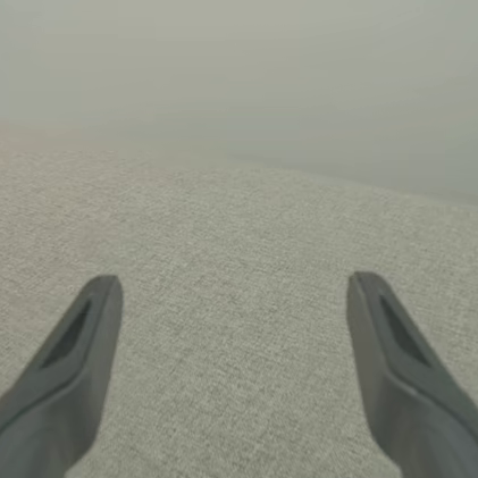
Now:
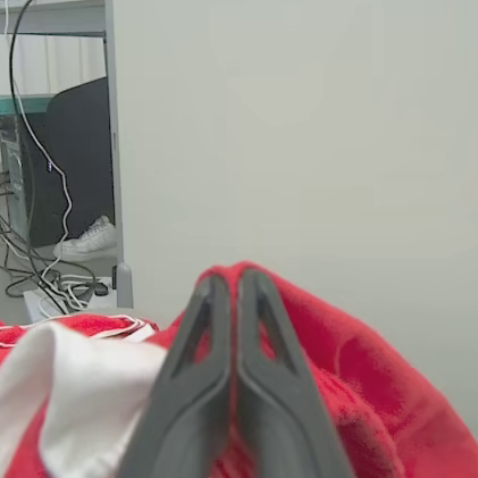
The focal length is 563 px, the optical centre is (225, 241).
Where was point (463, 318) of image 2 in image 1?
[289, 56]
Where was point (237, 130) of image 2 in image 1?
out of view
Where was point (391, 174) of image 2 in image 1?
out of view
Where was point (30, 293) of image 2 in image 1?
out of view
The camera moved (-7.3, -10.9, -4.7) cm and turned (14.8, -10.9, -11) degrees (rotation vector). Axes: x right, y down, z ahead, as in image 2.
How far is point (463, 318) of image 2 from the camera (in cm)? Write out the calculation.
In image 1: (289, 56)
Lens distortion: small
Without the rotation = (289, 56) rotated by (-14.8, 10.9, 11) degrees = (416, 228)
Disparity in y = 228 - 318 = -90 px
Pixels from centre = 228 - 241 = -13 px
Depth = (focal length * move down - pixels from centre * move ahead) / disparity = (563 * (-10.9) - (-13) * (-4.7)) / (-90) = (-6136.7 - 61.1) / (-90) = -6197.8 / (-90) = 68.9 cm
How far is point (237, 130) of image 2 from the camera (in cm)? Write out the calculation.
In image 1: out of view, so can't triangulate
Depth by eye ~ 86.9 cm
